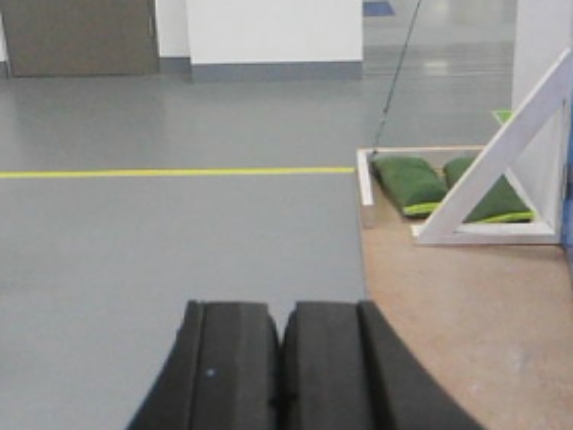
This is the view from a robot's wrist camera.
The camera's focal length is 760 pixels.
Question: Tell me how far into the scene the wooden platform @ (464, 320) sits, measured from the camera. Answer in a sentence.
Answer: As far as I can tell, the wooden platform @ (464, 320) is 6.2 feet from the camera.

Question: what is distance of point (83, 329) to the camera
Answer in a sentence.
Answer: From the lens, point (83, 329) is about 6.4 feet away.

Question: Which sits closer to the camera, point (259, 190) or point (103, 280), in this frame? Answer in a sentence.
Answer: Of point (259, 190) and point (103, 280), the lower depth value goes to point (103, 280).

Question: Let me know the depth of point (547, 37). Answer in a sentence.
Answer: Relative to the camera, point (547, 37) sits at a depth of 7.3 feet.

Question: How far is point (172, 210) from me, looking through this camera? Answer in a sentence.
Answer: The estimated depth of point (172, 210) from the camera is 8.6 feet.

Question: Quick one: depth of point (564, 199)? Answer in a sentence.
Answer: The z-distance from the camera to point (564, 199) is 7.1 feet.

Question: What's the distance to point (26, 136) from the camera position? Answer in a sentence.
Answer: In camera coordinates, point (26, 136) has a depth of 11.5 feet.

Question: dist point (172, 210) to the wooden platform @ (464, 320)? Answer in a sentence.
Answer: The 3D distance between point (172, 210) and the wooden platform @ (464, 320) comes to 3.7 feet.

